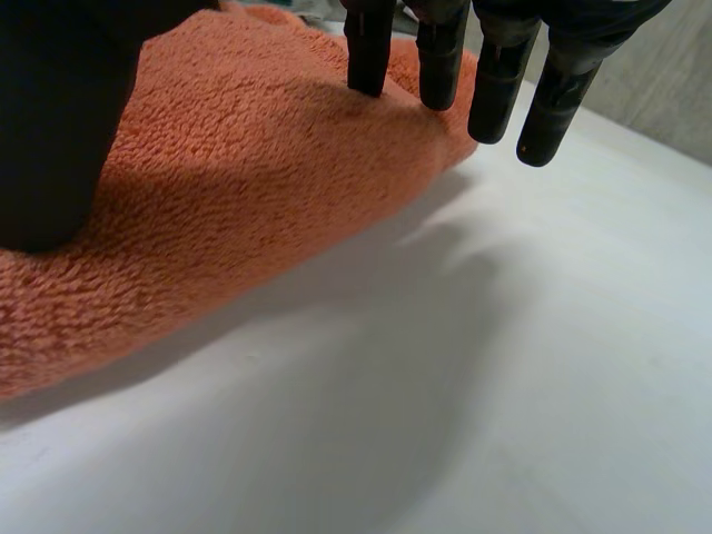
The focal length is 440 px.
Q: How far does pixel (663, 372) lie from the point of view of this shot? Roughly is fine.
A: 17 centimeters from the camera.
Q: Of pixel (384, 512) and the orange towel seen at (233, 189), which one is farther from the camera?
A: The orange towel seen at (233, 189), it's more distant.
Q: In the actual world, the orange towel seen at (233, 189) is how far from pixel (392, 373)? Roughly is fine.
A: Roughly 7 centimeters.
Q: Need depth of pixel (392, 373) from the camera. Roughly is fine.
A: Depth: 13 centimeters.
Q: How far is pixel (478, 444) from where the picture was taken? Roughly is fine.
A: It's roughly 12 centimeters from the lens.
